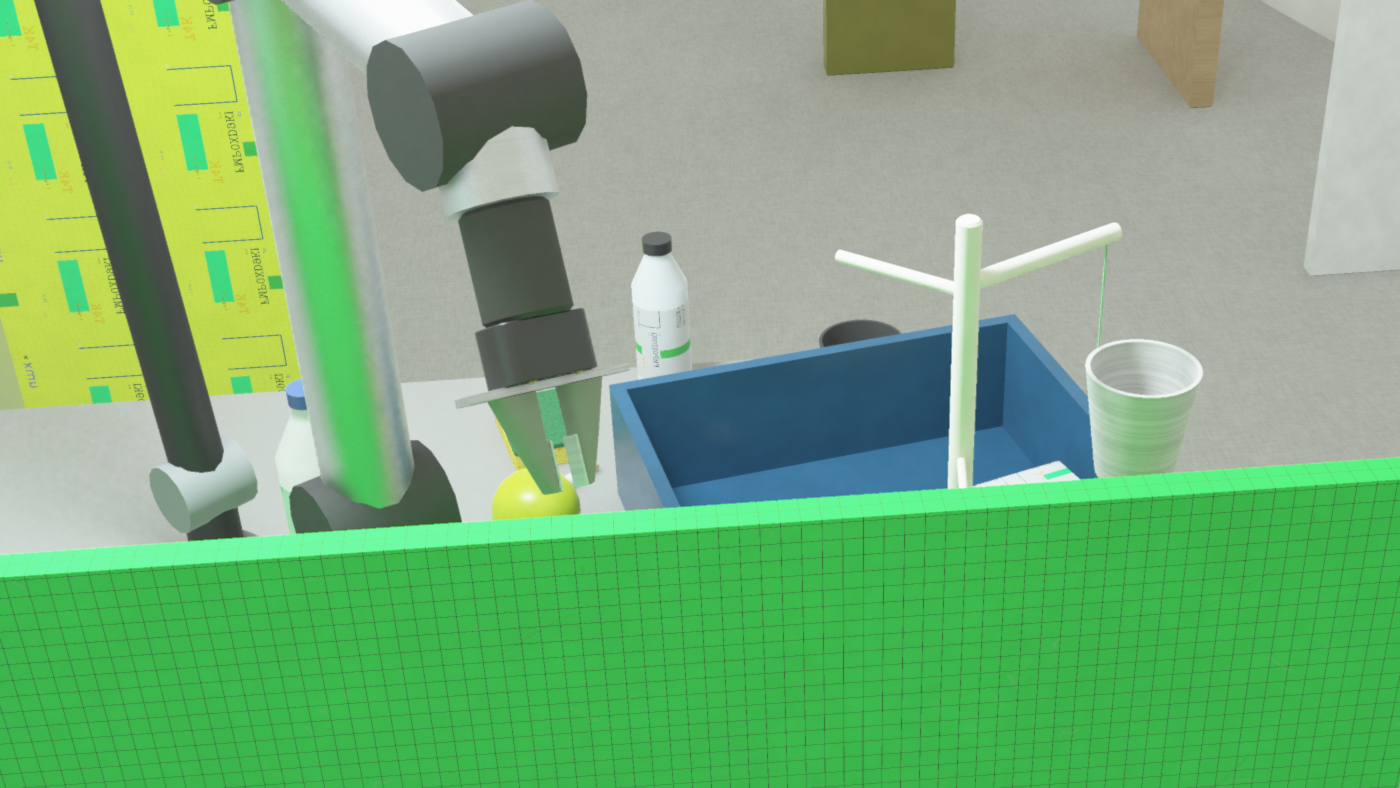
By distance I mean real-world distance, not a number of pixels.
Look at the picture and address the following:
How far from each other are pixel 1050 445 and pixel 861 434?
183 mm

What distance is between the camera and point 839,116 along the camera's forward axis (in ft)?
15.291

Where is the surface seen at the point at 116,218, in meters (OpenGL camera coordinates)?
(-0.463, 0.139, -1.456)

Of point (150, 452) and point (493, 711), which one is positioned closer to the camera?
point (493, 711)

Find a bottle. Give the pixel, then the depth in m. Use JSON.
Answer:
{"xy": [660, 310], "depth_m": 1.842}

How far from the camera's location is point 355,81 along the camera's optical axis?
5.019 metres

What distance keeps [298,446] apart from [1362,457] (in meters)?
2.284

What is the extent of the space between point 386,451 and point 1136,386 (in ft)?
1.836

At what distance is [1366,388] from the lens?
135.43 inches

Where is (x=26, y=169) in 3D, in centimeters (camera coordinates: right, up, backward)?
(-104.6, 34.9, -285.1)

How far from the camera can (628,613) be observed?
97.0 centimetres

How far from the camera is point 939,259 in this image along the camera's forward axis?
13.006 ft

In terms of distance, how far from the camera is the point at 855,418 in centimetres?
175.9

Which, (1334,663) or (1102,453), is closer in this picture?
(1334,663)

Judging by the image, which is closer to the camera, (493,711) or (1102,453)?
(493,711)

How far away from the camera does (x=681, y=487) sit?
174.3 centimetres

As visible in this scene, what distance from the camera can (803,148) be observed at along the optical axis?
4500mm

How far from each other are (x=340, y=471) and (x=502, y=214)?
14.11 inches
